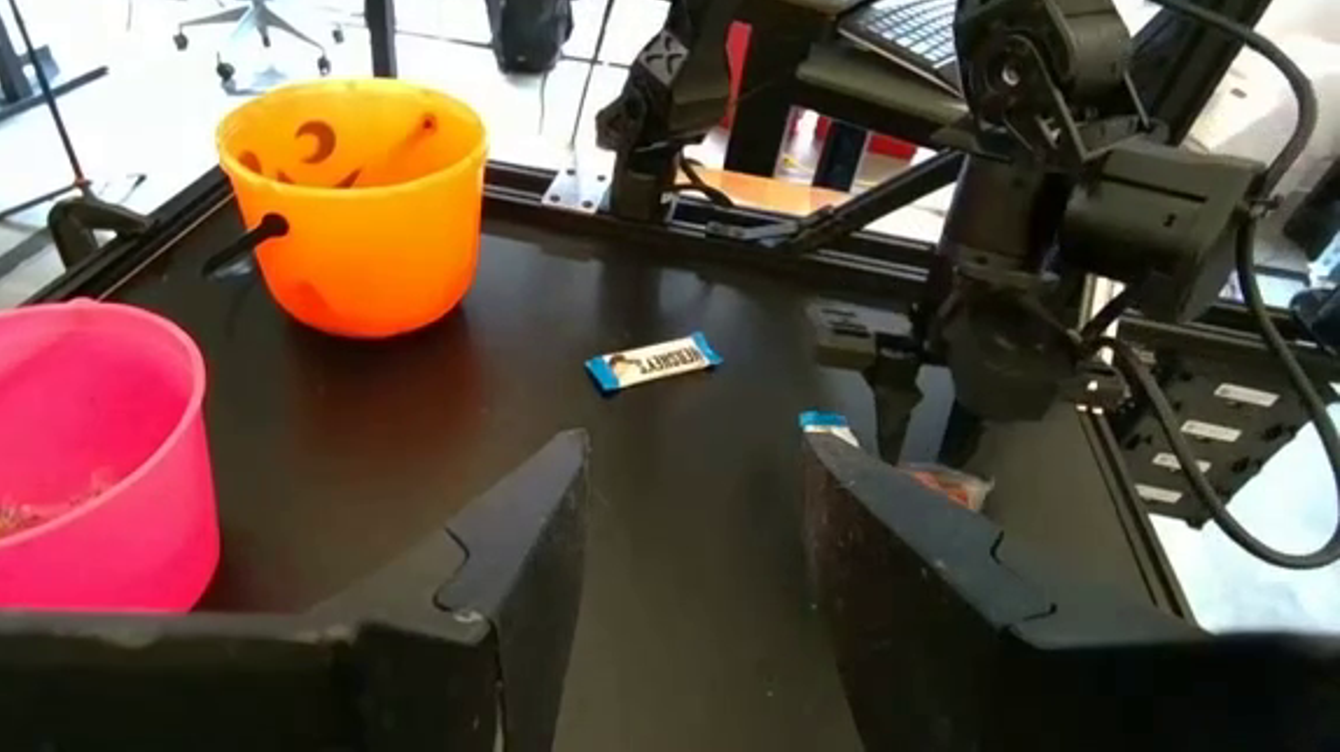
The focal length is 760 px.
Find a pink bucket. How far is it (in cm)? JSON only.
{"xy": [24, 414], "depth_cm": 37.4}
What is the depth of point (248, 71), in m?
3.011
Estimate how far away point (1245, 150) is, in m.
2.589
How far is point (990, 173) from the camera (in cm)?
38.9
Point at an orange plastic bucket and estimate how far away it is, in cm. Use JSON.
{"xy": [351, 155], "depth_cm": 58.2}
